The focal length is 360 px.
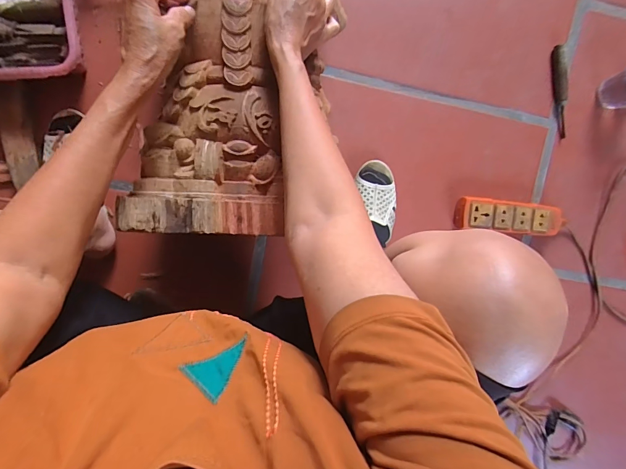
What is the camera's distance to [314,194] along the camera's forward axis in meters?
0.317

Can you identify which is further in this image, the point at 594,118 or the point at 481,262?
the point at 594,118

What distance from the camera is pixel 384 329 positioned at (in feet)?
0.711

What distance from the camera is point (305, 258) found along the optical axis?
287 mm

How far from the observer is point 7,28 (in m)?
0.512

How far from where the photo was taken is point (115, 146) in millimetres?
360

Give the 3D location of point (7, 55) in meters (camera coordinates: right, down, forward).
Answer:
(-0.441, -0.259, 0.514)

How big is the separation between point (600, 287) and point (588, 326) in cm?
8.7

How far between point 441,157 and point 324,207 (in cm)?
46.6

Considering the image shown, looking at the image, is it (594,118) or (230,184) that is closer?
(230,184)

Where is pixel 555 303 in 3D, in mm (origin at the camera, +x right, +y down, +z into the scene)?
(153, 44, 225)

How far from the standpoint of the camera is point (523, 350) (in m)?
0.219

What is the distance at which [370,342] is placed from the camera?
215mm

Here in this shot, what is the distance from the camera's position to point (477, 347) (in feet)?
0.738

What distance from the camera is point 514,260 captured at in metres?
0.238

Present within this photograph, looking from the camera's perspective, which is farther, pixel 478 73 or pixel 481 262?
pixel 478 73

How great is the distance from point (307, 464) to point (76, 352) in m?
0.229

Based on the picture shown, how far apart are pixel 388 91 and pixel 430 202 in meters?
0.223

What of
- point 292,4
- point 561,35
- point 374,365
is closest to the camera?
point 374,365

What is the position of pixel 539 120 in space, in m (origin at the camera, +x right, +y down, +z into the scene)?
(0.439, -0.221, 0.691)

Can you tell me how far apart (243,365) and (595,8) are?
3.111 feet

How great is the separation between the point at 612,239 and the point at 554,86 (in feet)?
1.064

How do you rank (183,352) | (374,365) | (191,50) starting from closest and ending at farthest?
(374,365), (183,352), (191,50)
